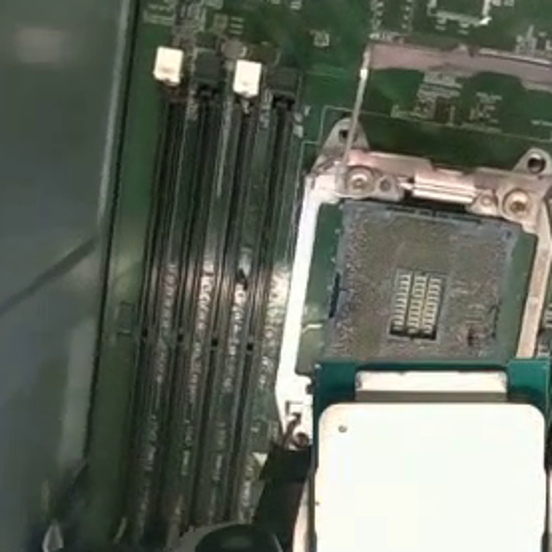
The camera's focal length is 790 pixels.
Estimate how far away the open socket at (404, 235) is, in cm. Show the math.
Actual size ≈ 8.0 cm
Edges: (304, 196), (549, 292)
Size in the image = √((549 - 304)² + (292 - 196)²) = 263 px
Depth = focal length · actual size / size in the image = 790 · 8.0 / 263 = 24.0 cm
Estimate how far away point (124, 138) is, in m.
0.226
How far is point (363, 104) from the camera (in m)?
0.230
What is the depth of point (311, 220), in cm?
23.2
